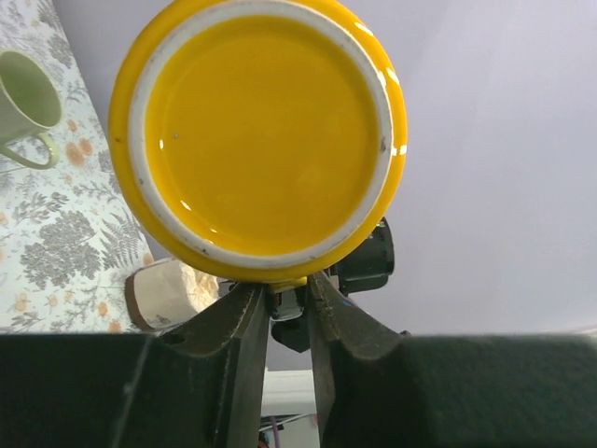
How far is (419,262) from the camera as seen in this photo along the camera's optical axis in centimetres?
75.8

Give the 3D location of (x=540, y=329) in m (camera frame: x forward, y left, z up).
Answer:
(0.783, -0.540, -0.220)

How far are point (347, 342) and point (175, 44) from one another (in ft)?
0.261

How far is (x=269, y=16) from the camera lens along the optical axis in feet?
0.295

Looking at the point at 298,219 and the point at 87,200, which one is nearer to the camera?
the point at 298,219

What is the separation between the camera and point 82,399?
3.0cm

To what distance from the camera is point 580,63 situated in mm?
641

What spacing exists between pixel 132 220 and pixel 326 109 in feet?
2.233

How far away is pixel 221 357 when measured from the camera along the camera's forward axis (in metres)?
0.064

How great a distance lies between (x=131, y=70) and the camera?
9.1 cm

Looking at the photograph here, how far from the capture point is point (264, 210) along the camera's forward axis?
101 millimetres

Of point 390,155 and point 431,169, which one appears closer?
point 390,155

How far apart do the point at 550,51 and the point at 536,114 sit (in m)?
0.106

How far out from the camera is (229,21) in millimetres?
89

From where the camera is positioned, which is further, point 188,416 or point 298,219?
point 298,219

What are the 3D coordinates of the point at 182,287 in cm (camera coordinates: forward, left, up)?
(59.5, 17.7, -9.7)

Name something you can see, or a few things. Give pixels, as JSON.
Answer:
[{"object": "green mug", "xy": [24, 102]}]

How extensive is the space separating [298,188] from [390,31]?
66.4cm
